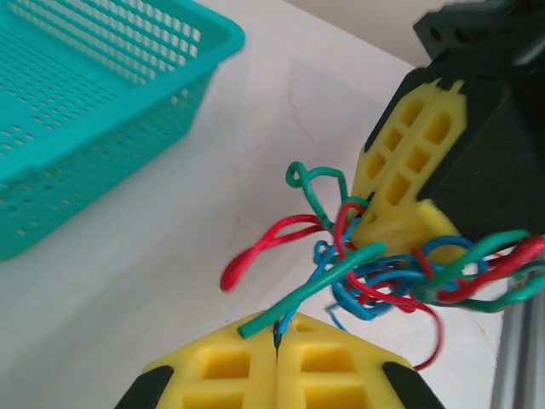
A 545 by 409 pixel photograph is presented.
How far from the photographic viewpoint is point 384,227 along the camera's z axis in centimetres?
11.6

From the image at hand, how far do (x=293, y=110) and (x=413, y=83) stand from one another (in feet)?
0.908

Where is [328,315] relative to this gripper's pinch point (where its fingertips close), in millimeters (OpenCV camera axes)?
(39, 47, 152)

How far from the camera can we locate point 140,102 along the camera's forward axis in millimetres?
190

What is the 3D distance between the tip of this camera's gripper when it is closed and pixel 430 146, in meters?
0.075

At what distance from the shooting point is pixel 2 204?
16.8cm

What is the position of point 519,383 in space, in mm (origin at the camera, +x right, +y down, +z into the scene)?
(182, 132, 245)

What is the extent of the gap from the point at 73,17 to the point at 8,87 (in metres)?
0.096

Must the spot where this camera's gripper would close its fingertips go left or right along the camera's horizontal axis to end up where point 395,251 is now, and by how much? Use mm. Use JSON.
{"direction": "right", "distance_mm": 42}

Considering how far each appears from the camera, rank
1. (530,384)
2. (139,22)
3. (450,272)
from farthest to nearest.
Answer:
(139,22) → (530,384) → (450,272)

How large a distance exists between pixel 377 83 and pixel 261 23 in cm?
20.8

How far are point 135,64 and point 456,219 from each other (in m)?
0.330

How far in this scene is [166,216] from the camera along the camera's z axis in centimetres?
26.8

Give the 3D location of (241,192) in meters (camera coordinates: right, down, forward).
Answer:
(-0.028, -0.011, 0.302)

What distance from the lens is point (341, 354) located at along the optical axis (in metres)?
0.071

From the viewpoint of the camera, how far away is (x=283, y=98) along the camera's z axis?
411 mm

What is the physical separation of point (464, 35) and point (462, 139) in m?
0.053

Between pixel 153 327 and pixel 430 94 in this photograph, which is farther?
pixel 153 327

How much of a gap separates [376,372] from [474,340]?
0.833 feet

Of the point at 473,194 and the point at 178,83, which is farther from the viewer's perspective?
the point at 178,83

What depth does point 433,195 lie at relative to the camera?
101 mm

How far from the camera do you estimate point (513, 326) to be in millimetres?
274

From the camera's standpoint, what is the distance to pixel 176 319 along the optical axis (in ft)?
0.723

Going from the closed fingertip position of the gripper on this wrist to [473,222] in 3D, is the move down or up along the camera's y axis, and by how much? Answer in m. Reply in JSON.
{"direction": "up", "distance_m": 0.029}

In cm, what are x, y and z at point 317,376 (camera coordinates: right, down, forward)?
(0.8, 3.1, 6.1)

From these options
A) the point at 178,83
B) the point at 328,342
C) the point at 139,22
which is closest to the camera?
the point at 328,342

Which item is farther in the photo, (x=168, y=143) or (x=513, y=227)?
(x=168, y=143)
